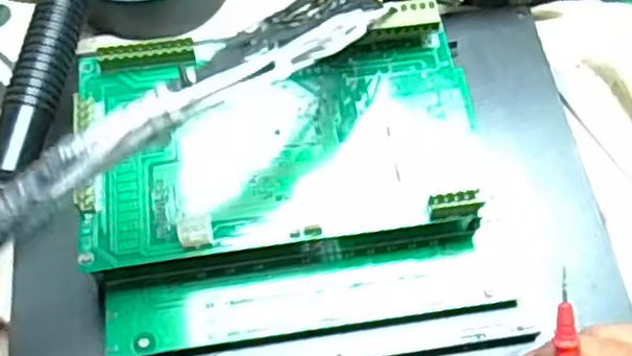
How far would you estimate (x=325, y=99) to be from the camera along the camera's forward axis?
0.402m

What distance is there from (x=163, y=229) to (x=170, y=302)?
0.038 metres

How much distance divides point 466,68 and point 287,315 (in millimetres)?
180

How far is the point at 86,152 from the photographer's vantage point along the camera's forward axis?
1.019 ft

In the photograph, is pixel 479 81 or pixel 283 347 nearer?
pixel 283 347

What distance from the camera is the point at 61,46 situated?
41.1 centimetres

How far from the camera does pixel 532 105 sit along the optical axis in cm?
44.0

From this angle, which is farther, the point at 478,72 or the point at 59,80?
the point at 478,72

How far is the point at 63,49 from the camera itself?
16.21 inches

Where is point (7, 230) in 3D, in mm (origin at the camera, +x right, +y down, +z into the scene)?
(-121, 20, 313)

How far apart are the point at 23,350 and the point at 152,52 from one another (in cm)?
16.0

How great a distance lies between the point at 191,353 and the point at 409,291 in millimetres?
110

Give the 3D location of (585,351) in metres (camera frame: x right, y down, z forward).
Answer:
(0.120, 0.076, 0.347)

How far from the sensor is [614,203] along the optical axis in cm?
41.9

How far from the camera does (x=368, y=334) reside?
38.7cm

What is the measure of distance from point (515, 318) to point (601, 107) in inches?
5.41

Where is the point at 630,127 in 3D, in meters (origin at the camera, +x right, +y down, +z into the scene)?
(0.176, -0.028, 0.428)

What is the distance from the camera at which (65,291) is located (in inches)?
15.49

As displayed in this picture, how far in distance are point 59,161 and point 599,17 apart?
32.3 centimetres

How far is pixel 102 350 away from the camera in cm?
38.3
